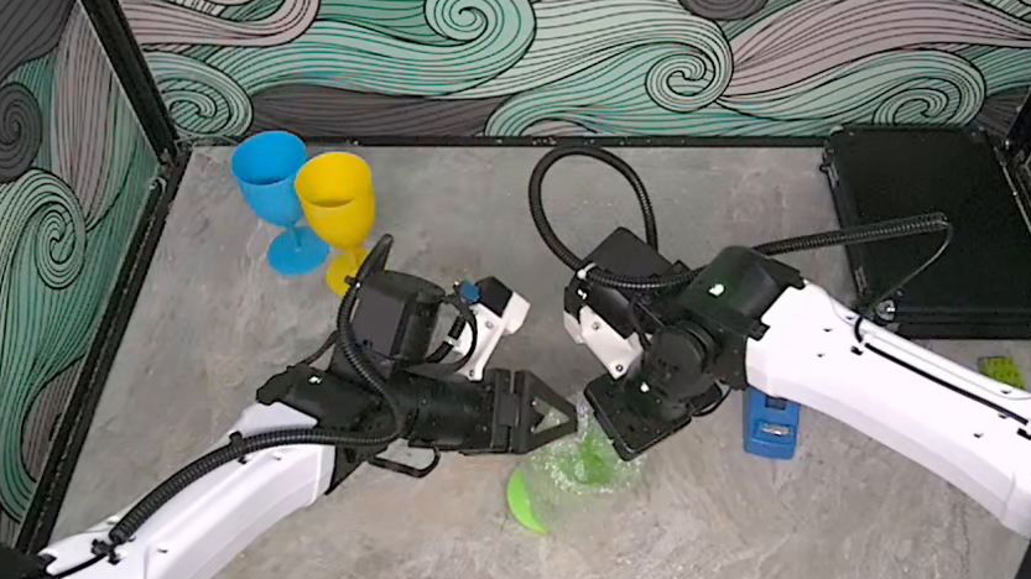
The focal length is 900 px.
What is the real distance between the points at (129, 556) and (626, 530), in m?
0.541
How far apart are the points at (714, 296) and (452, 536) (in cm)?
45.8
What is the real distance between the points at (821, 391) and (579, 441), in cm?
26.9
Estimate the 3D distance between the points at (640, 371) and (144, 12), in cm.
81.2
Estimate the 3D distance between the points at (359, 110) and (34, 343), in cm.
48.8
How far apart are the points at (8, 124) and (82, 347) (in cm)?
29.0
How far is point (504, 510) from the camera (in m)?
0.899
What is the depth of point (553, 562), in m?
0.873
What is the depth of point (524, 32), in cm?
116.0
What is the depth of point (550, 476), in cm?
74.3
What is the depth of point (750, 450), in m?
0.949
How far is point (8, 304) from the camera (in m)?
0.933
